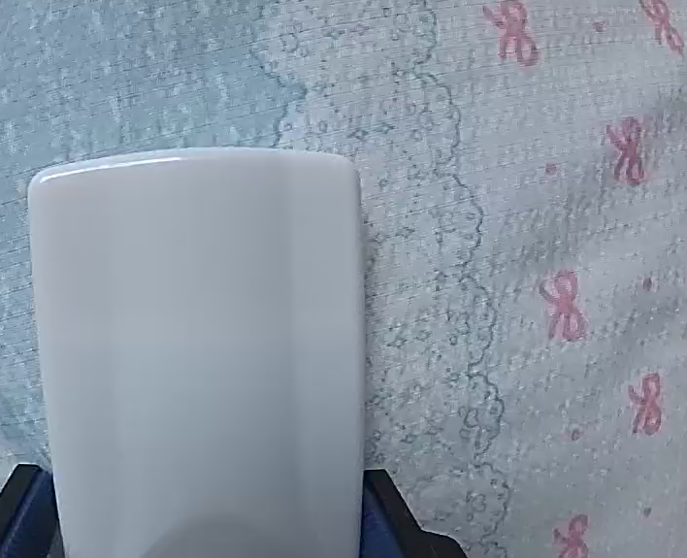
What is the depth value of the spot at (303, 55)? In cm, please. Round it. 11
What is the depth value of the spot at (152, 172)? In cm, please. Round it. 9
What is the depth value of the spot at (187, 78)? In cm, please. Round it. 11
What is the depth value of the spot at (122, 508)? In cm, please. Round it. 9
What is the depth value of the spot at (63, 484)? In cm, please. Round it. 9
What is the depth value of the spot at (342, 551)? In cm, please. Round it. 10
